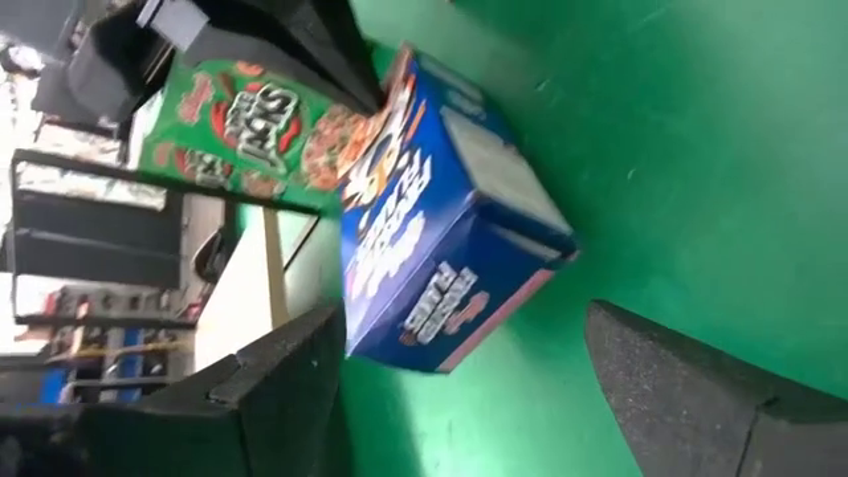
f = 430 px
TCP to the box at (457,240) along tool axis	1.4 cm
